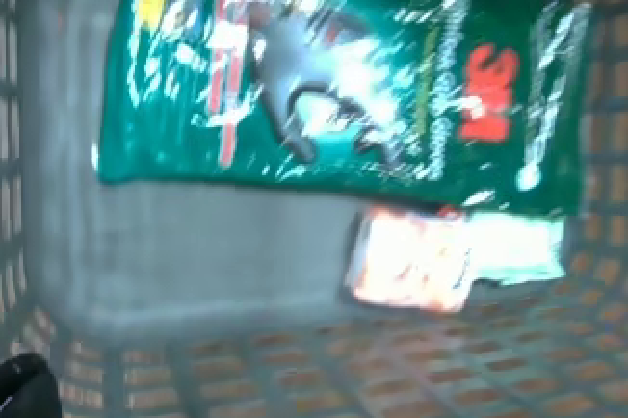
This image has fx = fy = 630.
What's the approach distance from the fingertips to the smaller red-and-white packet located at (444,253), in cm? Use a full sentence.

Counting only the direction the gripper points, the smaller red-and-white packet located at (444,253) is ahead of the jaw tips by 25.9 cm.

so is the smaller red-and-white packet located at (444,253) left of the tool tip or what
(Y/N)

N.

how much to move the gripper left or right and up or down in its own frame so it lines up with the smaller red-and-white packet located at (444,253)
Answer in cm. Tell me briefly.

Move 5.3 cm to the right and 15.0 cm down.

